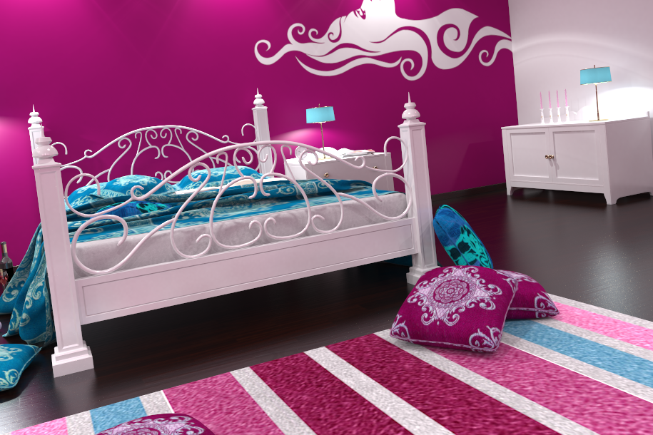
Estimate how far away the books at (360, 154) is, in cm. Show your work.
Edges: (343, 156), (373, 152)
True size ≈ 24.6 cm
Size in the image = √((373 − 343)² + (156 − 152)²) = 30 px
Focal length ≈ 630 px
Distance = focal length × true size / size in the image = 630 × 24.6 / 30 = 516.6 cm
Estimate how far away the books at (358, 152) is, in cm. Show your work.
Edges: (344, 153), (374, 152)
True size ≈ 24.2 cm
Size in the image = √((374 − 344)² + (153 − 152)²) = 30 px
Distance = focal length × true size / size in the image = 630 × 24.2 / 30 = 508.2 cm
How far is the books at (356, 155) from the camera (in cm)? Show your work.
Edges: (343, 156), (373, 153)
True size ≈ 24.8 cm
Size in the image = √((373 − 343)² + (156 − 153)²) = 30 px
Distance = focal length × true size / size in the image = 630 × 24.8 / 30 = 520.8 cm
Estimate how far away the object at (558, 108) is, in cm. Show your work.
Edges: (550, 91), (550, 124)
True size ≈ 28.0 cm
Size in the image = 124 − 91 = 33 px
Distance = focal length × true size / size in the image = 630 × 28.0 / 33 = 534.5 cm
